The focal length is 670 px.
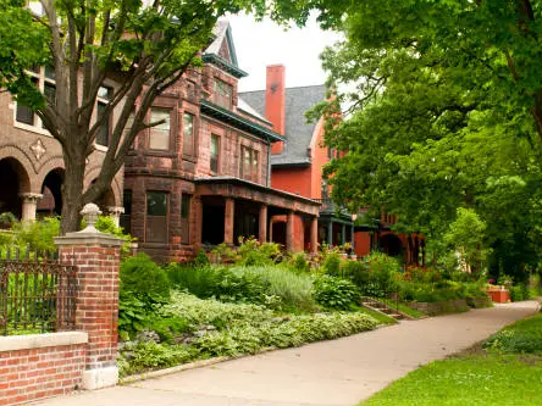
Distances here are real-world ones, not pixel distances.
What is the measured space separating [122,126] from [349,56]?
12.5 meters

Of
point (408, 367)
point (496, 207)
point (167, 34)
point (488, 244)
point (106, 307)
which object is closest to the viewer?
point (106, 307)

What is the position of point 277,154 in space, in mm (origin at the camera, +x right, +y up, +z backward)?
(438, 3130, -42910)

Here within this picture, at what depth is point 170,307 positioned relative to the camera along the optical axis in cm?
1318

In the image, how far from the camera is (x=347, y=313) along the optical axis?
721 inches

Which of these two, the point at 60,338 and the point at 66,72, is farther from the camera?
the point at 66,72

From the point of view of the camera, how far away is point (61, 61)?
15.0 metres

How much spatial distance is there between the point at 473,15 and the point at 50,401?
27.0 ft

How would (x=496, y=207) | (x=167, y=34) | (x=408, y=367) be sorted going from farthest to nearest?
(x=496, y=207) → (x=167, y=34) → (x=408, y=367)

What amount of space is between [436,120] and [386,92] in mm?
2046

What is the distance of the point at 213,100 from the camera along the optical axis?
32.5 m

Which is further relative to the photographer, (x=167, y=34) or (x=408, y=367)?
(x=167, y=34)

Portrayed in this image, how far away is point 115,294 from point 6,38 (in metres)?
6.55

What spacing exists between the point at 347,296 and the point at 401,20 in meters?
10.6

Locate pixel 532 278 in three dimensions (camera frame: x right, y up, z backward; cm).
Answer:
(2479, -717, -6239)

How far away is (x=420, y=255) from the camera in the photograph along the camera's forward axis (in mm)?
52811

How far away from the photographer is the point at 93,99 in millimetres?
14863

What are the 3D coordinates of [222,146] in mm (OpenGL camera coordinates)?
(-2367, 2769, -33128)

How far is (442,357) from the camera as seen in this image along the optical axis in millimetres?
12703

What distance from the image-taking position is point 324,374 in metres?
10.5

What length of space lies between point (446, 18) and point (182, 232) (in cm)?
2102

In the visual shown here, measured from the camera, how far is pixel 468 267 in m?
53.5

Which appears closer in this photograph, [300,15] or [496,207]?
[300,15]
